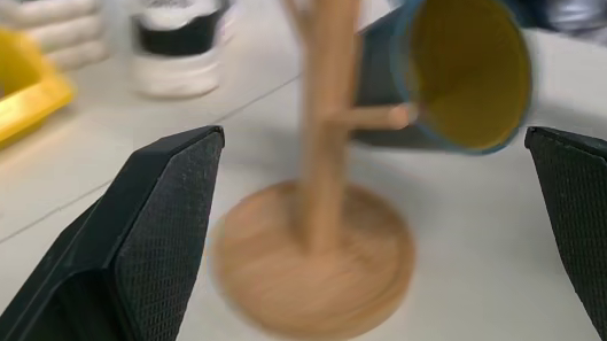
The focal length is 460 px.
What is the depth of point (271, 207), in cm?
30.7
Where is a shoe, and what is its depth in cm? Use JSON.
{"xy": [178, 22], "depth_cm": 42.0}
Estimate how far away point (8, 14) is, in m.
0.450
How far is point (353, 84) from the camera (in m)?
0.226
